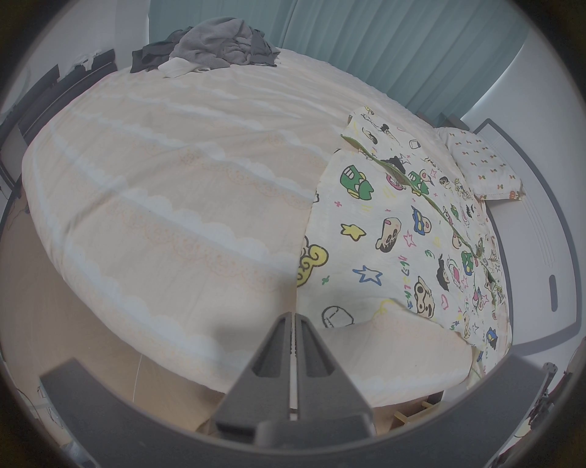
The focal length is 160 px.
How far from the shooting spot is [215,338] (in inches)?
3.37

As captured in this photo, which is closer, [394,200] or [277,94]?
[394,200]

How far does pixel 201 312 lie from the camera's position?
3.51 inches

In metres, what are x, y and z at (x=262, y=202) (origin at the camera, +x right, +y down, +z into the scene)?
(-0.025, -0.027, 0.135)

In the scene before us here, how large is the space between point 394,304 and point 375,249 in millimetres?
57

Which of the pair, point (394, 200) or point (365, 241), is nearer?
point (365, 241)

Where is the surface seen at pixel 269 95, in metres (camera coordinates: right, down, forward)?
(-0.042, -0.256, 0.231)

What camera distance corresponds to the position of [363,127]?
9.89 inches

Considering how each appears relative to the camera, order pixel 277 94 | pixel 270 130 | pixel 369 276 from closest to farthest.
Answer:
pixel 369 276
pixel 270 130
pixel 277 94

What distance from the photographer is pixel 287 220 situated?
134mm

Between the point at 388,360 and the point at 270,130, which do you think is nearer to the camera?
the point at 388,360

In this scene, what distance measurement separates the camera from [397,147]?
26.3 cm

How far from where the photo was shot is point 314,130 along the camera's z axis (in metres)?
0.20

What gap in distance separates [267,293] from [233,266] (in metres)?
0.03

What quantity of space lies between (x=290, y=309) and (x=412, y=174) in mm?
316

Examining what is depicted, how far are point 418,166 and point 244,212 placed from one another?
359mm

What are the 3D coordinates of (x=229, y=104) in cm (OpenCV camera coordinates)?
(-9.4, -19.8, 18.9)

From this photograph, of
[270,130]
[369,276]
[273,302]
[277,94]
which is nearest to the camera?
[273,302]

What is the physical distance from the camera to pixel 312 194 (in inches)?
6.05

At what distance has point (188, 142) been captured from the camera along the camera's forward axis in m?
0.14

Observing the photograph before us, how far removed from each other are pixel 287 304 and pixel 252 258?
1.65 inches

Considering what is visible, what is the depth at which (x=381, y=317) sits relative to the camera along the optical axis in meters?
0.12

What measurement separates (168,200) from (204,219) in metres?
0.04
